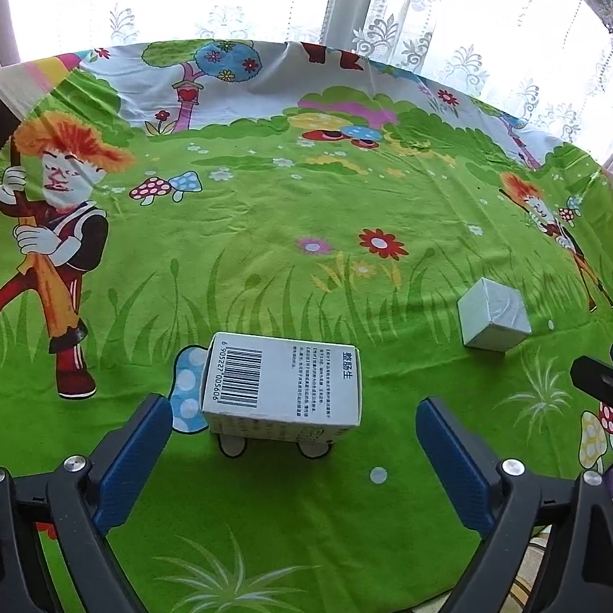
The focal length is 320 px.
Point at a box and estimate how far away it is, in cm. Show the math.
Position in the image: (264, 387)
Edge pixels: (203, 381), (360, 397)
Apparent size = √((360 - 203)² + (397 - 381)²) = 158 px
Physical size ≈ 6.9 cm
Depth = focal length × physical size / apparent size = 320 × 6.9 / 158 = 14.0 cm
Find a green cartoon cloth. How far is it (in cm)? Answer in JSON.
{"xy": [186, 190], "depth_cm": 25.0}
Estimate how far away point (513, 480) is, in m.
0.060
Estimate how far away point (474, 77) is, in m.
0.458
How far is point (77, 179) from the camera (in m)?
0.224
